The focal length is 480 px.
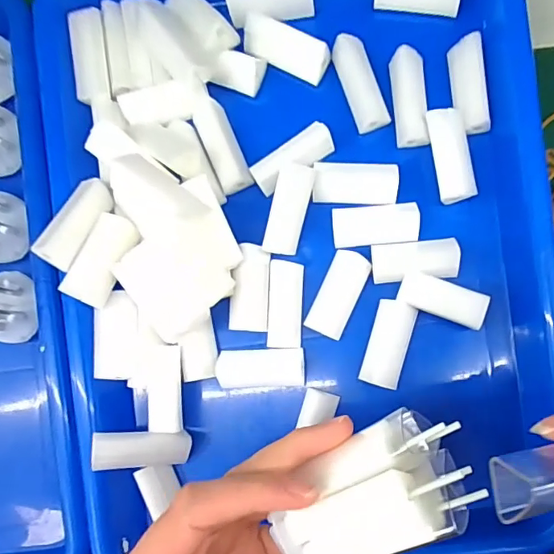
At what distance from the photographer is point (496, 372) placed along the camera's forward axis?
0.787 feet

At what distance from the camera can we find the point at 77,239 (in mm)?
258

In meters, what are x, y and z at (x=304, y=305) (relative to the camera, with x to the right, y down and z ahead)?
(0.016, 0.017, 0.262)

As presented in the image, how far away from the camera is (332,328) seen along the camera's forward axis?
25.5cm

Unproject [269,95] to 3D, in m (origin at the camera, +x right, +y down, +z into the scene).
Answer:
(-0.001, -0.098, 0.290)

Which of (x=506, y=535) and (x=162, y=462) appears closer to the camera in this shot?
(x=506, y=535)

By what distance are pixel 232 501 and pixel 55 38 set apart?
260 mm

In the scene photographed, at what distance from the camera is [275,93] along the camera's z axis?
11.41 inches

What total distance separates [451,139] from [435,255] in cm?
6.0

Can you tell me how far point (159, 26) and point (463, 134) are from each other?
162 mm

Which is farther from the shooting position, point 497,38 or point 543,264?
point 497,38

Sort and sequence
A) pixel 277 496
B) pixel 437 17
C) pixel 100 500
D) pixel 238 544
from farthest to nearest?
1. pixel 437 17
2. pixel 100 500
3. pixel 238 544
4. pixel 277 496

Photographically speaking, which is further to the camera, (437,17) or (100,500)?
(437,17)

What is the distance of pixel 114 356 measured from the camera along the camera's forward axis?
25.9 cm

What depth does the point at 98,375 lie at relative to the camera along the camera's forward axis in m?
0.253

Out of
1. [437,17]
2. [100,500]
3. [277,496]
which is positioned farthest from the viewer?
[437,17]

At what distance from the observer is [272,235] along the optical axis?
257 millimetres

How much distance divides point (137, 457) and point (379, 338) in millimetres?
141

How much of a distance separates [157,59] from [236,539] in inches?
9.51

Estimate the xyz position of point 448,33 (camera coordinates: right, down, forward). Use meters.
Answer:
(0.096, -0.131, 0.277)

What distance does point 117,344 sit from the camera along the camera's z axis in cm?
26.1

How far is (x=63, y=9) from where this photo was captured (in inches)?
11.54

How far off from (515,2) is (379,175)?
106 mm
